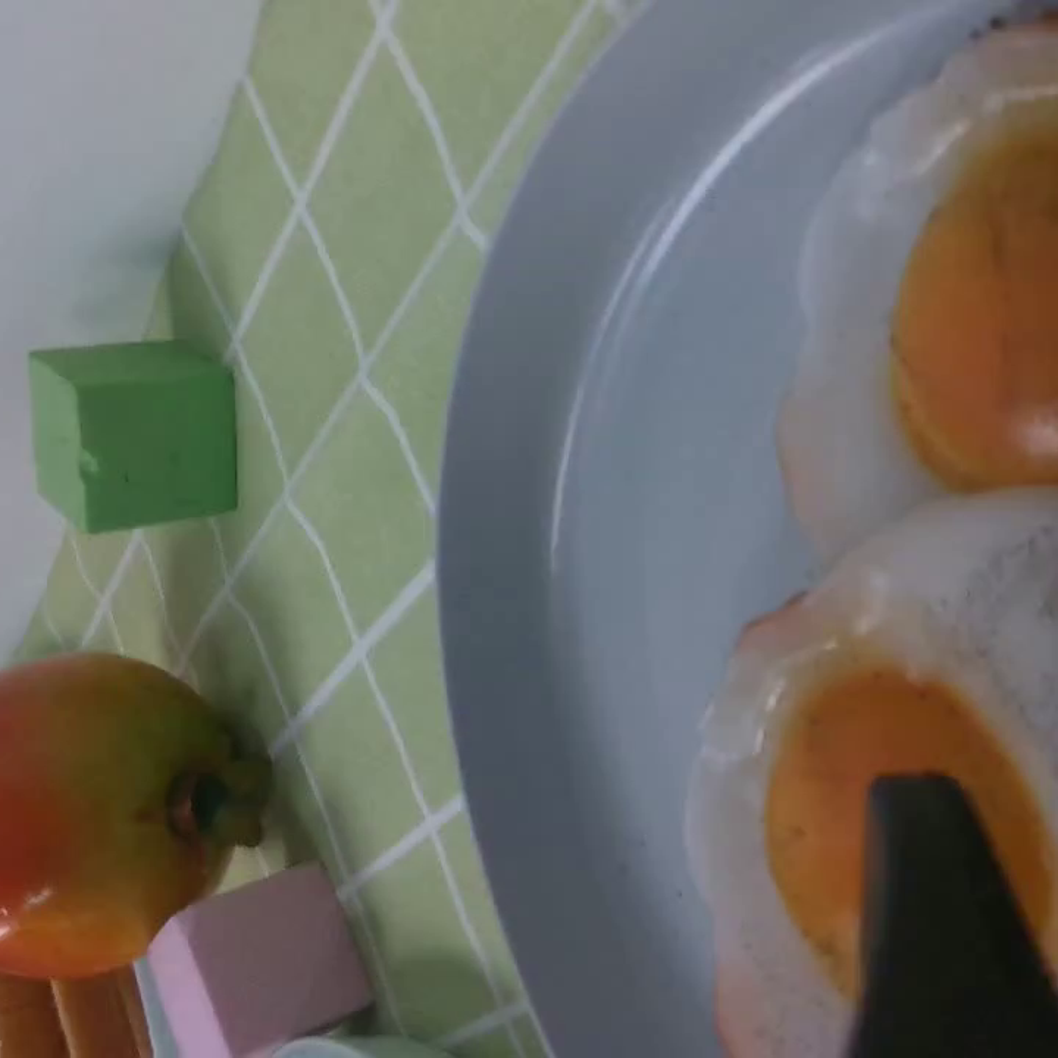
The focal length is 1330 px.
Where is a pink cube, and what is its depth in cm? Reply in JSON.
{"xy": [257, 967], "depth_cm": 29.5}
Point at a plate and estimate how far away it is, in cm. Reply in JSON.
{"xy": [617, 531], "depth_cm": 19.6}
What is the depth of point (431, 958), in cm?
27.6
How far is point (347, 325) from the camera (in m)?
0.252
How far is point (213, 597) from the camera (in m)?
0.329
